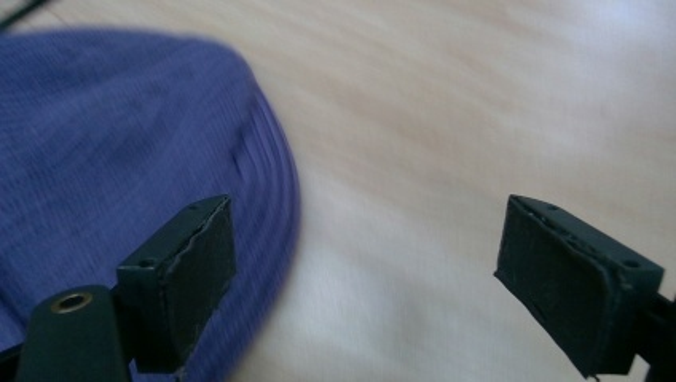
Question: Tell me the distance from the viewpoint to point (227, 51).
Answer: 196mm

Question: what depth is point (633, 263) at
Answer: 61mm

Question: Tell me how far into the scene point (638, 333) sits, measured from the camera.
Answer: 61mm

